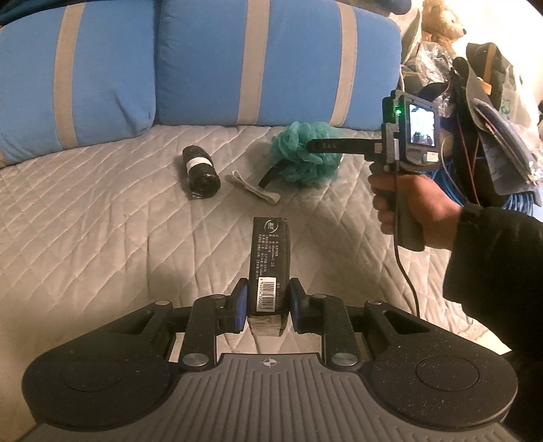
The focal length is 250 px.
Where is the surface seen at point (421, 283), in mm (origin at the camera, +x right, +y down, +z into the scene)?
(238, 88, 337)

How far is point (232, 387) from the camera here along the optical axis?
0.168ft

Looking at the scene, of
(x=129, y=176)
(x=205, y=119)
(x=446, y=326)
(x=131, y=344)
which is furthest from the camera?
(x=205, y=119)

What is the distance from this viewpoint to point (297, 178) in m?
0.41

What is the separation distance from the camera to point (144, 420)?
3.7cm

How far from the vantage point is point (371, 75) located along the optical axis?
49.9cm

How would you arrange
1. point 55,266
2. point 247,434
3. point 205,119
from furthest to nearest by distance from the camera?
point 205,119
point 55,266
point 247,434

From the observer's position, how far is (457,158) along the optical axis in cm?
49.1

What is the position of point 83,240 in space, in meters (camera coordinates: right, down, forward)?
(-0.262, 0.019, 0.286)

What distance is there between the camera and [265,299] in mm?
131

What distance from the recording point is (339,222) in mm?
393

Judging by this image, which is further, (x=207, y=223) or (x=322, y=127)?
(x=322, y=127)

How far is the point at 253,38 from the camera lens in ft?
1.29

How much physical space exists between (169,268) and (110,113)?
33.7cm

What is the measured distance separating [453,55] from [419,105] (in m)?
0.67

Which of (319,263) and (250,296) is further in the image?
(319,263)

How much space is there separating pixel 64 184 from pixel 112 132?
146 mm

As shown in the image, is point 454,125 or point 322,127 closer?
point 322,127

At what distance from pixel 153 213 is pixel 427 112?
38.8 cm

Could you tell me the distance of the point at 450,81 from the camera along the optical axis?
0.50 m

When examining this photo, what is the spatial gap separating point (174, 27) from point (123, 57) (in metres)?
0.11

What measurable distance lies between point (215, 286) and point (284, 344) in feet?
0.35

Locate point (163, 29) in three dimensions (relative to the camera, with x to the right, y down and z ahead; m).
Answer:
(-0.205, -0.382, 0.344)
